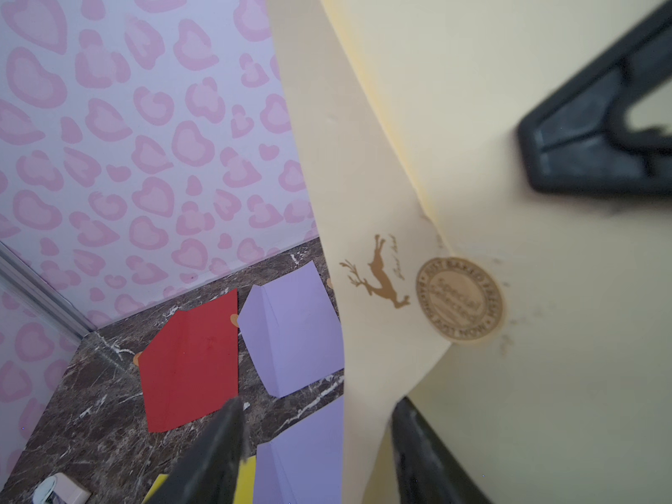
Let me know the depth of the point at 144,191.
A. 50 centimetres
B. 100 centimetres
A
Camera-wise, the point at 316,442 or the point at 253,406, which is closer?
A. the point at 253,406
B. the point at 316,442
B
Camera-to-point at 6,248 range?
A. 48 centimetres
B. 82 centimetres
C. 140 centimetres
A
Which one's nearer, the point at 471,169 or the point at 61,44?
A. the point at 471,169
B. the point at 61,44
A
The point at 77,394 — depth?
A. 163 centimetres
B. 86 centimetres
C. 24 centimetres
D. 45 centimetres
D
